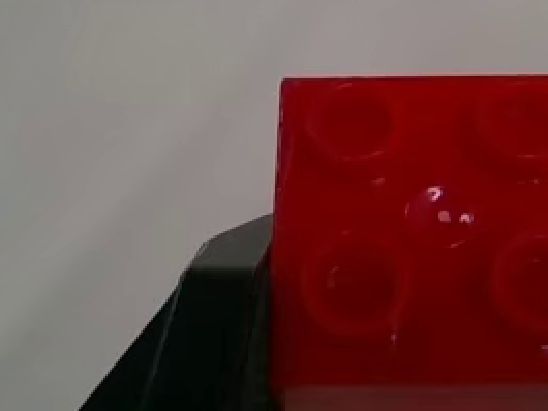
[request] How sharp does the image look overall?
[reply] Soft and slightly blurry
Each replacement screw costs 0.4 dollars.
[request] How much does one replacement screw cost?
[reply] One replacement screw costs 0.4 dollars.
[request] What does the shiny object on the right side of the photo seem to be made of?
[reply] Shiny plastic
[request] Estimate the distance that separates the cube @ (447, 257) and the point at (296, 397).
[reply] 0.019 m
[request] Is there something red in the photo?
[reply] Yes, there is something red in the photo.
